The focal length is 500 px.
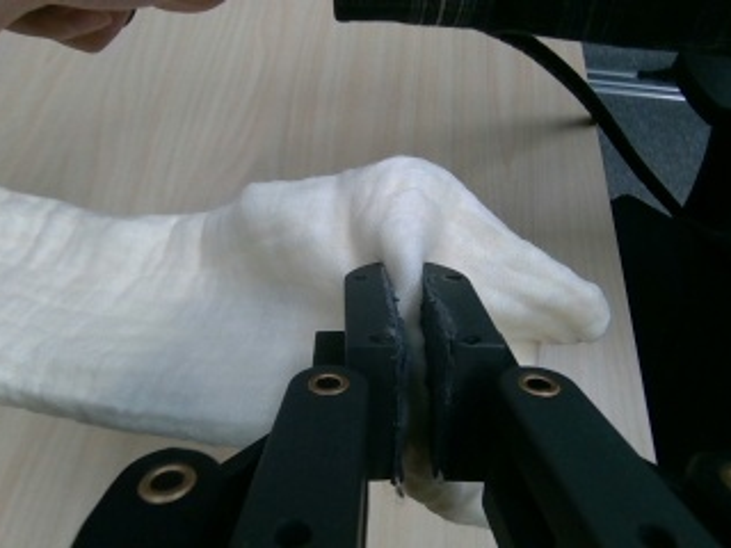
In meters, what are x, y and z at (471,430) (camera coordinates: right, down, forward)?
(0.017, 0.025, 0.080)

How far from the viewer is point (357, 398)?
68 mm

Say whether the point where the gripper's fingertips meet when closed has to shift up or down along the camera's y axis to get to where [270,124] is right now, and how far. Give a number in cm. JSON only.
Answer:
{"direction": "up", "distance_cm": 11.6}

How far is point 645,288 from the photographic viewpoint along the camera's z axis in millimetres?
357

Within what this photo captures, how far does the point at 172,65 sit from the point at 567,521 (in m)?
0.426

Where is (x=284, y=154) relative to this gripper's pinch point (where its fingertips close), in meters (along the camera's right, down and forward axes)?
(-0.065, -0.091, 0.231)

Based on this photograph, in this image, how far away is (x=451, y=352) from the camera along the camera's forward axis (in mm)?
78

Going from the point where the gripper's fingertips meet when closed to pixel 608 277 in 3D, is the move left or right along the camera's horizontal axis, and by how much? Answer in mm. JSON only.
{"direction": "right", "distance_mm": 139}

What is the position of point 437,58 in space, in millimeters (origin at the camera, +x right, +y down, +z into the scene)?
(57, -171, 394)

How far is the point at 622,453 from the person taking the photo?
0.058 meters

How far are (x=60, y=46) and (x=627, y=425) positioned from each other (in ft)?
1.607

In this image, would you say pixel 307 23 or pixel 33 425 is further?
pixel 307 23

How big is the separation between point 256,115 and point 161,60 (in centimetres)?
10.4

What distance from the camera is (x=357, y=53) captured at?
0.397m

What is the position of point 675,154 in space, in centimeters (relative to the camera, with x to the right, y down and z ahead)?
(66.1, -25.6, 106.1)

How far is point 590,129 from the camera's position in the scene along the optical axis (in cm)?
35.9

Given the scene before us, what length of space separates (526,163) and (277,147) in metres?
0.173

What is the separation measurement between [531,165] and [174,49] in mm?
295

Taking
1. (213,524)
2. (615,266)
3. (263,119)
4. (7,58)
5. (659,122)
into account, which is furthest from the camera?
(659,122)

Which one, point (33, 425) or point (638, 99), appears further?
point (638, 99)

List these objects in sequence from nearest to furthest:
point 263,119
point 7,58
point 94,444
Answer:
point 94,444, point 263,119, point 7,58

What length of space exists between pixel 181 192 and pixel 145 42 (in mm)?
167

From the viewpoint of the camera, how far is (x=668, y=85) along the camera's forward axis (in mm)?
1139

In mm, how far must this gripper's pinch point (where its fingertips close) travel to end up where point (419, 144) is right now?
257

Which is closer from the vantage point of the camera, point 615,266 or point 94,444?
point 94,444

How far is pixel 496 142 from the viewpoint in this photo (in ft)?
1.151

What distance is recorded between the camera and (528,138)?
353 millimetres
